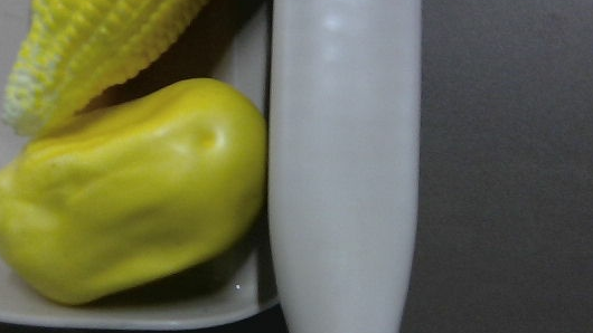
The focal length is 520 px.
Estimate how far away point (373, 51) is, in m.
0.127
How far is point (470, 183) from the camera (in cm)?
18.7
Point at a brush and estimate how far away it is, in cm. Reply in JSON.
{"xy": [342, 173], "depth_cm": 12.4}
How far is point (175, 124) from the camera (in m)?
0.143
